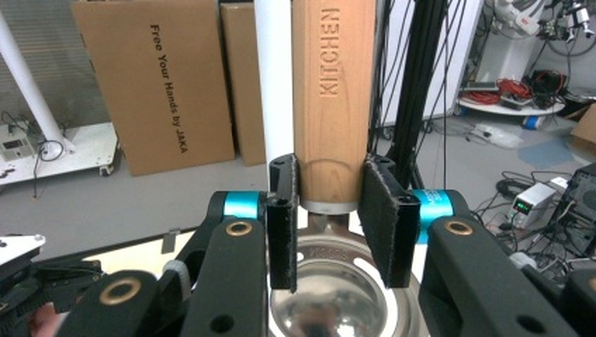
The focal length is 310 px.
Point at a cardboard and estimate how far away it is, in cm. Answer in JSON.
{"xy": [152, 38], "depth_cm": 150.3}
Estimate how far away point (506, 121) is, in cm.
239.1
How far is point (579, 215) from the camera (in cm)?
122.9
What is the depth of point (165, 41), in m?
1.526
